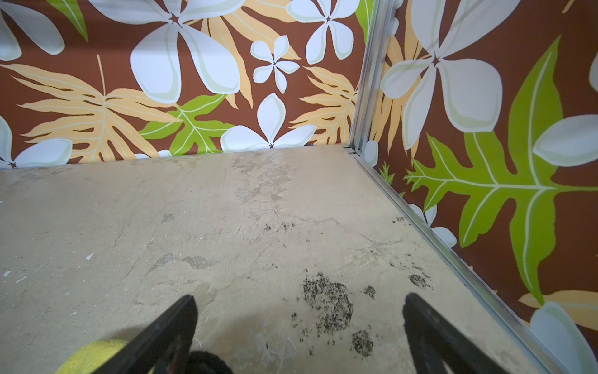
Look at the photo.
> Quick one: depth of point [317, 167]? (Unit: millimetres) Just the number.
424
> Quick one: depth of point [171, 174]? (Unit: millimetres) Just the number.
382
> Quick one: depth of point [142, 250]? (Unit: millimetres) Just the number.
253
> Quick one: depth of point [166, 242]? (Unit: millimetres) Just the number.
263
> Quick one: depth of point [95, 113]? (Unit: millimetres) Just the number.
400
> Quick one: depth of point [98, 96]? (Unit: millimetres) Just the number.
386
